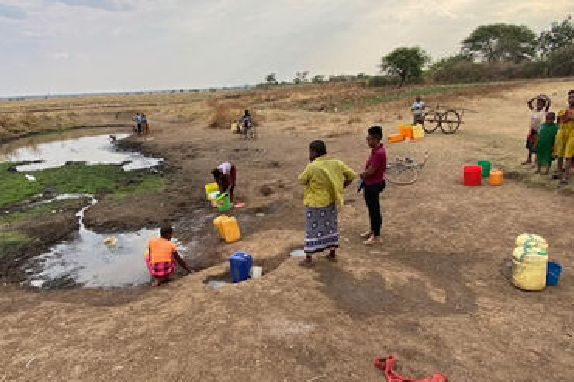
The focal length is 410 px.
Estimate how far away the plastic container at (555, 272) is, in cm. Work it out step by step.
Opposite edges: (555, 261), (553, 286)
Actual span ≈ 31.0 cm
Span in pixels = √((555 − 553)² + (286 − 261)²) = 25 px
Depth = focal length × actual span ÷ span in pixels = 410 × 31.0 ÷ 25 = 508.4 cm
